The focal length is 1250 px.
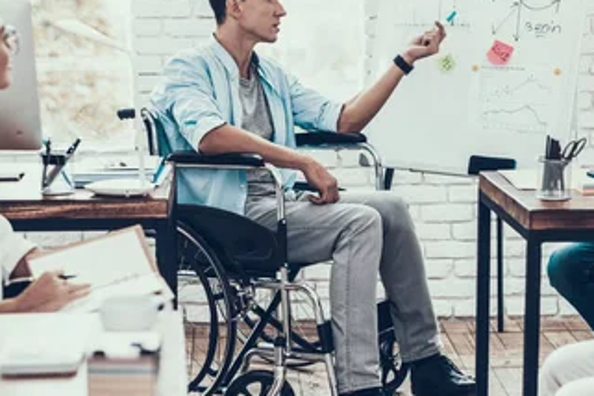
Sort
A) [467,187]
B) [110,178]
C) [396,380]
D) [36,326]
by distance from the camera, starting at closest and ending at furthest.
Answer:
[36,326] → [110,178] → [396,380] → [467,187]

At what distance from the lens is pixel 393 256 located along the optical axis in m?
3.42

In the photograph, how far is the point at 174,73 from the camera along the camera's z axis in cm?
338

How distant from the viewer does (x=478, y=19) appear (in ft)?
12.7

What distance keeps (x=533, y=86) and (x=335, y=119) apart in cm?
66

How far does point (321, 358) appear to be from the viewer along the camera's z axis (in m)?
3.36

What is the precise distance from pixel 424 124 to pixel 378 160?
517 millimetres

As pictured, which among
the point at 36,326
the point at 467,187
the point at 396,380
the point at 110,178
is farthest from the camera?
the point at 467,187

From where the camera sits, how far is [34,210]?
273cm

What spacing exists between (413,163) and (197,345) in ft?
3.13

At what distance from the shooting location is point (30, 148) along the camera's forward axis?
9.43ft

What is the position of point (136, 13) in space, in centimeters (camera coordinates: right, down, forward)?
(-55, -63, 433)

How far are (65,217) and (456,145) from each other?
1.60 meters

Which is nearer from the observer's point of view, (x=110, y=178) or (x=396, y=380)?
(x=110, y=178)

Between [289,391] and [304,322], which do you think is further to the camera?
[304,322]

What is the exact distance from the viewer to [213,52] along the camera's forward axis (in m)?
3.46

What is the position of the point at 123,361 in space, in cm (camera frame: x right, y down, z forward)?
(-19, 18, 143)

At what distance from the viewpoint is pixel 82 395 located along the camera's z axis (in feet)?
4.74

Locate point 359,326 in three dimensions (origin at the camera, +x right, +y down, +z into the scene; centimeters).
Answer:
(16, 33, 323)

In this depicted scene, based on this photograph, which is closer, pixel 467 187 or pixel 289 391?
pixel 289 391

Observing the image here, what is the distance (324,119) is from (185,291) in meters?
1.07

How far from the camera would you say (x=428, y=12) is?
3917 mm

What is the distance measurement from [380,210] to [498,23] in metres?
0.83
